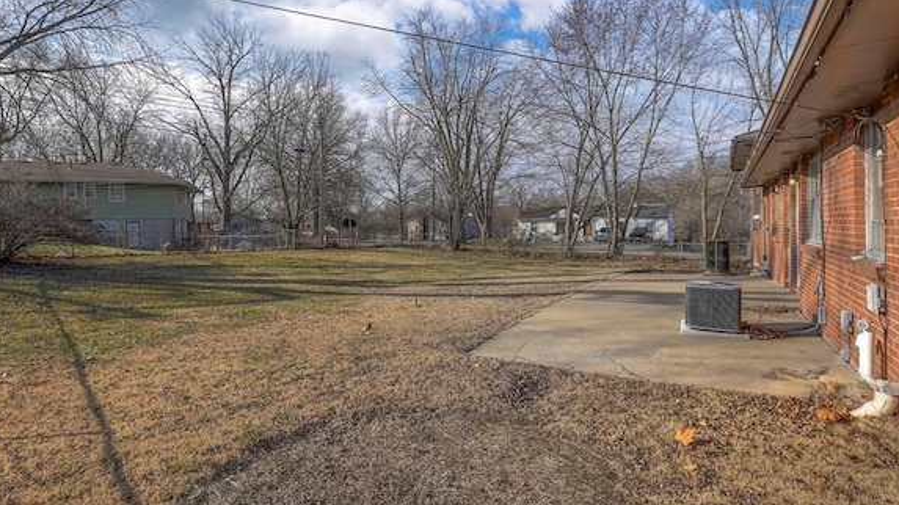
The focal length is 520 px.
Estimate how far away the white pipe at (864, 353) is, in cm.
384.2
